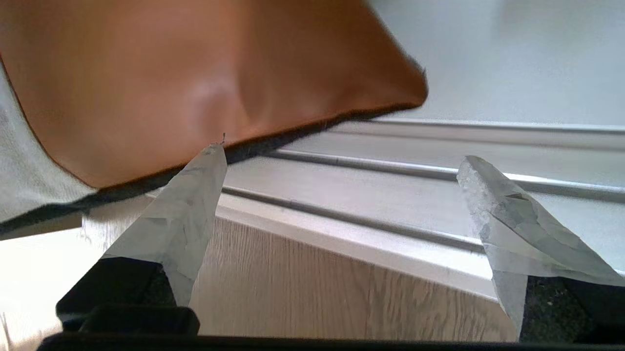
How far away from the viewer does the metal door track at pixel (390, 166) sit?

Somewhere near 21.4 cm.

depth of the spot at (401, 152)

Somewhere near 20.9 cm.

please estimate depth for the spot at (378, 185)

About 21.9 cm from the camera.

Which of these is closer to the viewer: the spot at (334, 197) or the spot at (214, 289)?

The spot at (334, 197) is in front.

